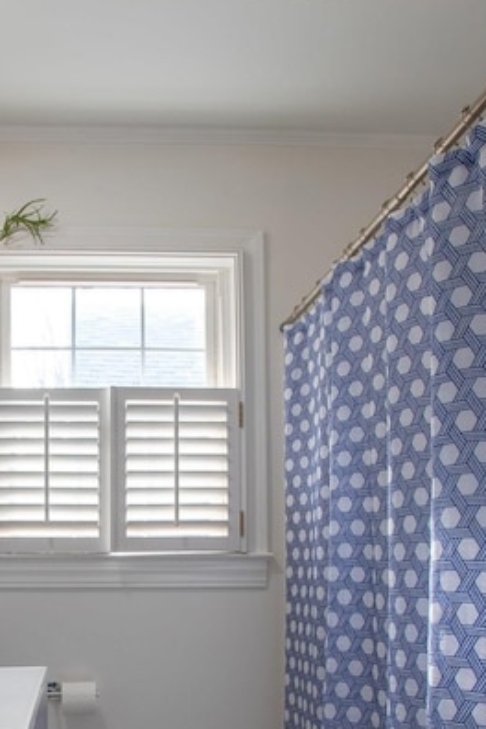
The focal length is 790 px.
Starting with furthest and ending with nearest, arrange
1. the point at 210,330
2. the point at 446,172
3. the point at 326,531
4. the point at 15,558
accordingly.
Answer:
the point at 210,330 > the point at 15,558 > the point at 326,531 > the point at 446,172

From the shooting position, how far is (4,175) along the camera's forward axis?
8.94 ft

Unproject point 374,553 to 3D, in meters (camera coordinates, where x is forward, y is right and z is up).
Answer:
(1.79, 0.29, -0.43)

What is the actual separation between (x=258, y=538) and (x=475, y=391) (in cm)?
131

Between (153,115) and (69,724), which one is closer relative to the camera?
(69,724)

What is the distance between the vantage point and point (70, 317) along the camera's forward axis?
274 centimetres

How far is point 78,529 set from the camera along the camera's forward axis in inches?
97.0

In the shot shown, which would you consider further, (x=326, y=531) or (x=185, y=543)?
(x=185, y=543)

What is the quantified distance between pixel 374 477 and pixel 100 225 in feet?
4.55

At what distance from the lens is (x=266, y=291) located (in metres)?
2.82

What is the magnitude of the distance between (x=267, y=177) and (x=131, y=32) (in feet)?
2.35

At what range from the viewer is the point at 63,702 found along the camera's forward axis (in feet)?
7.34

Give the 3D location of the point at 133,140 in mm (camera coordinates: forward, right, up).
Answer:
(2835, -379, 702)

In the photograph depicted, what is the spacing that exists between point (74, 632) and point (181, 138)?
5.45 ft

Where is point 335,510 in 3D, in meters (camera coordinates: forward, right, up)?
(1.94, 0.22, -0.36)

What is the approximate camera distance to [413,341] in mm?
1659

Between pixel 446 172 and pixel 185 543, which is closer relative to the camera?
pixel 446 172

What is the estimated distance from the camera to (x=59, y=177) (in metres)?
2.76

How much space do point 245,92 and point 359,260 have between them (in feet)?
3.20

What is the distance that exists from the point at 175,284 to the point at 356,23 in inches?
35.0

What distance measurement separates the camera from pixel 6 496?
2460 millimetres

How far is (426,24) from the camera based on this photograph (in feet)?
8.15

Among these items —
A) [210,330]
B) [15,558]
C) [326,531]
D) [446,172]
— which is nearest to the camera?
[446,172]
